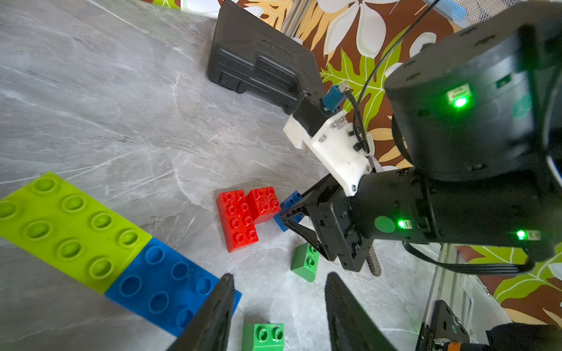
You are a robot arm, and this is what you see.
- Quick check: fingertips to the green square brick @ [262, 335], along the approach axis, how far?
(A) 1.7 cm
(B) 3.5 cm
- B
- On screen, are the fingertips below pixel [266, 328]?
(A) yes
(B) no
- B
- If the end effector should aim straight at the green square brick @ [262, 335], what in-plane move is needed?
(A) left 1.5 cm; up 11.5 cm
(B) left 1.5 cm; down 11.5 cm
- B
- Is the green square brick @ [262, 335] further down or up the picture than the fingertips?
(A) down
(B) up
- A
